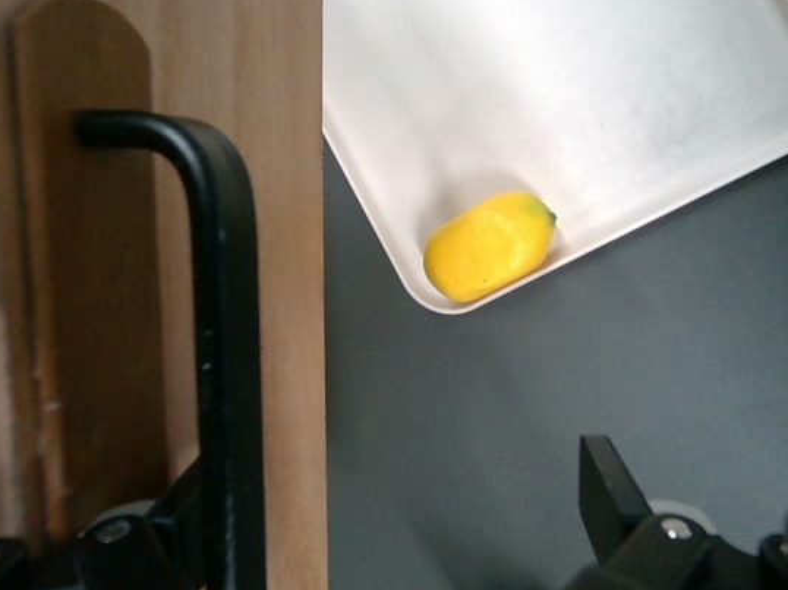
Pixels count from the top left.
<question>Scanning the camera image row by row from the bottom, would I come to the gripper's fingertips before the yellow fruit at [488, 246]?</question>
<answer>Yes.</answer>
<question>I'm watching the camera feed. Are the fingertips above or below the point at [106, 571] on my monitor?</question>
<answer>In the picture, the fingertips are above the point at [106, 571].</answer>
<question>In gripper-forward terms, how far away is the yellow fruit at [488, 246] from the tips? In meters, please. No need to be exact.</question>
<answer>0.17 meters more.</answer>
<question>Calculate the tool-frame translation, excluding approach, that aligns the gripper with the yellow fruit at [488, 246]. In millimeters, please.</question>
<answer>The gripper should go 34 millimeters to the right and 36 millimeters up.</answer>
